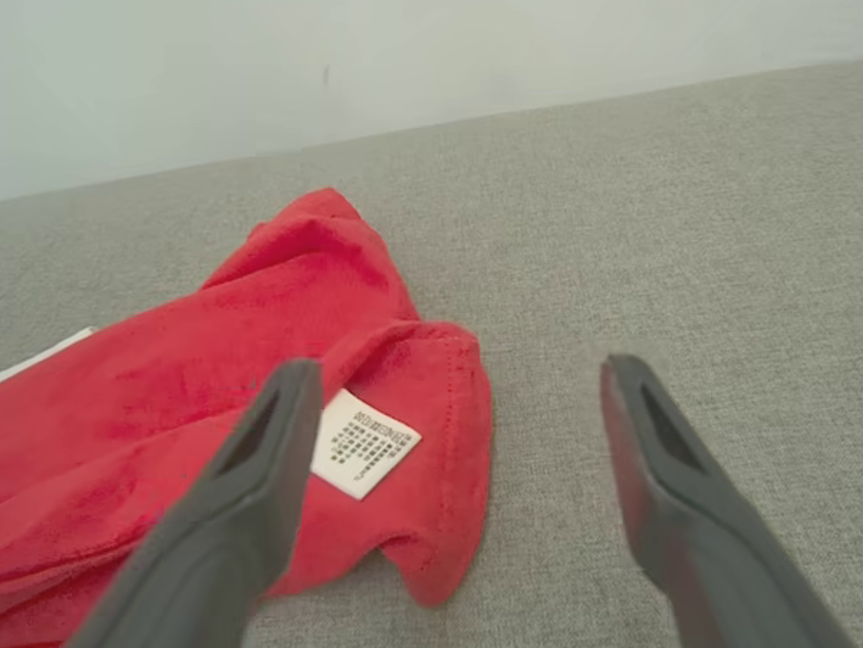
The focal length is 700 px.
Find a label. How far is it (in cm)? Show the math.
Pixel: (359, 444)
Edge pixels: (335, 488), (380, 412)
Span in the image = sqrt((380 - 335)^2 + (488 - 412)^2) = 88 px
Real span ≈ 2.6 cm
Depth = focal length * real span / span in the image = 700 * 2.6 / 88 = 20.7 cm
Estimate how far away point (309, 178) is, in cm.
41.6
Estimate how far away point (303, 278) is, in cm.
26.9
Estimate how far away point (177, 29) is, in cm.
58.4
